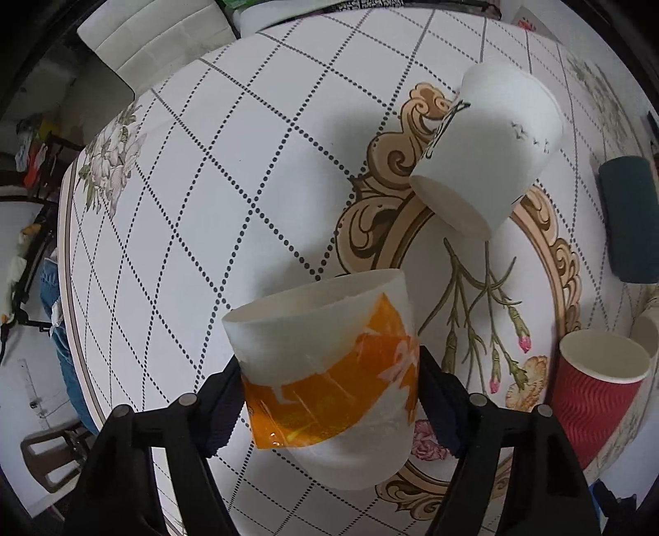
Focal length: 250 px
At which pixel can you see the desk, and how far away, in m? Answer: x=197, y=173, 0.198 meters
